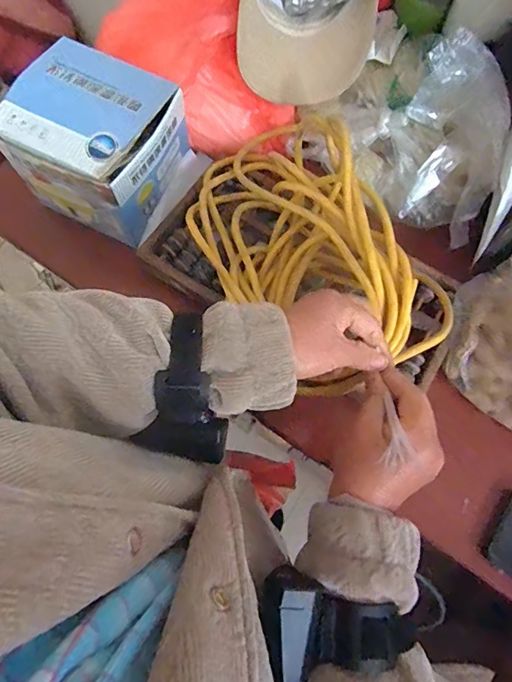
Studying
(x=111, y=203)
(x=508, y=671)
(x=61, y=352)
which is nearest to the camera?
(x=61, y=352)

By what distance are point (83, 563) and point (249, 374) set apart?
0.14 m

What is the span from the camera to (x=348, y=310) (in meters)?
0.32

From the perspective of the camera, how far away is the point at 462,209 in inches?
19.71

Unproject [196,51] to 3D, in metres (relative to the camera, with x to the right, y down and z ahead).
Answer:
(-0.066, -0.317, 0.477)

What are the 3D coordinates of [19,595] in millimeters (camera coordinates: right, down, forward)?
(-78, 83, 151)

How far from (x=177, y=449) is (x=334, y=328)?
144mm

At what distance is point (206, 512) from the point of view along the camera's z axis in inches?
10.47

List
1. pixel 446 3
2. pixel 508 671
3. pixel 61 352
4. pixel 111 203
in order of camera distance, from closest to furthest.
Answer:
1. pixel 61 352
2. pixel 111 203
3. pixel 446 3
4. pixel 508 671

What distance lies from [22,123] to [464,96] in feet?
1.46

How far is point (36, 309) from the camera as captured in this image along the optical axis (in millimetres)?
282

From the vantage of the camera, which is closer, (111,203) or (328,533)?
(328,533)

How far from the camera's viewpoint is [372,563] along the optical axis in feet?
0.96

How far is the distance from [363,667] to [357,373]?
204 millimetres

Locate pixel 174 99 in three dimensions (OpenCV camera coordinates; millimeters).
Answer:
(-83, -249, 449)

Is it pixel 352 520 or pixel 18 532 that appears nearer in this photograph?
pixel 18 532

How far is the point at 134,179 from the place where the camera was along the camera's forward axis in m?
0.45

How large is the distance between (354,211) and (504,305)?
7.62 inches

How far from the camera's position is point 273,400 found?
304mm

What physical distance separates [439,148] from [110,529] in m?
0.48

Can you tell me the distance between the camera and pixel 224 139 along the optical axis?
535 mm

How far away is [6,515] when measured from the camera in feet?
0.53
